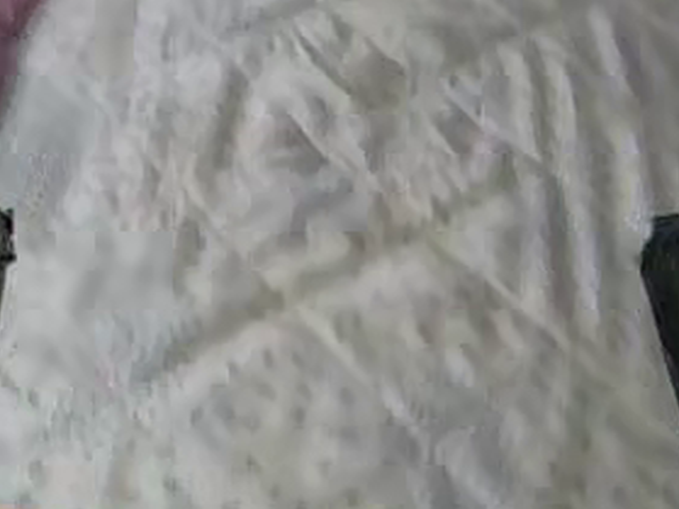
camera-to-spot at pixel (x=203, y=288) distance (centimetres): 49.1
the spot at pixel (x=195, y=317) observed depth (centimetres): 47.8
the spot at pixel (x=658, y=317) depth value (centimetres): 11.1
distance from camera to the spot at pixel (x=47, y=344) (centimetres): 45.6
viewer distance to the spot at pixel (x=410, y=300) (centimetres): 50.8
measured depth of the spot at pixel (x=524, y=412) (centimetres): 47.5
